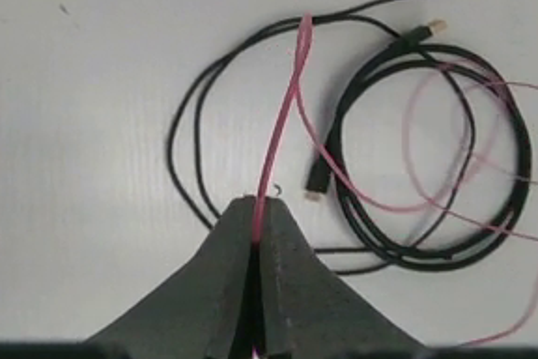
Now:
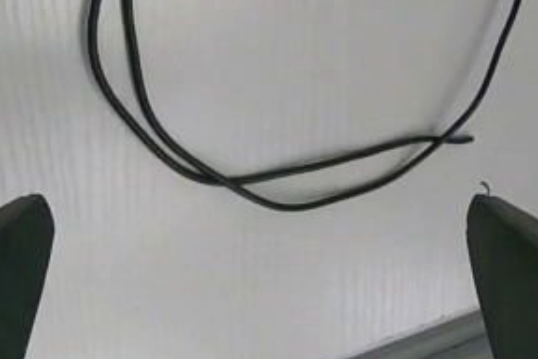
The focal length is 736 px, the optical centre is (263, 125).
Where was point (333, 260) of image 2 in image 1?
hidden
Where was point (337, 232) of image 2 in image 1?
hidden
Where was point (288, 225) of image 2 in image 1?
hidden
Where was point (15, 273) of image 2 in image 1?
on the gripper
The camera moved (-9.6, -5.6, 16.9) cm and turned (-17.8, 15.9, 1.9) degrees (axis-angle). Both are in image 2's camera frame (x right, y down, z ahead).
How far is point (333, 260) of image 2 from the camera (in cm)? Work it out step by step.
Match in image 1: hidden, so can't triangulate
Depth ≈ 32.2 cm
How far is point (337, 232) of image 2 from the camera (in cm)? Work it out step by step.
Match in image 1: hidden, so can't triangulate
Depth ≈ 31.9 cm
